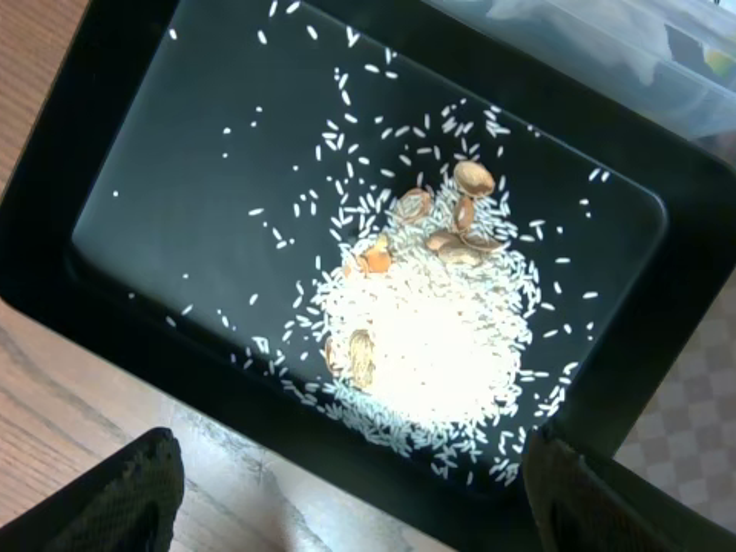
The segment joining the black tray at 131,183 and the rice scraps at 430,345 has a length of 0.164 meters.
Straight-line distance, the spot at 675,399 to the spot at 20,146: 0.343 meters.
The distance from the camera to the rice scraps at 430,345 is 0.238 meters.
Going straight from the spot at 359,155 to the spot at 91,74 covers 0.120 meters.
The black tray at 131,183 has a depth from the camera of 0.237 meters.
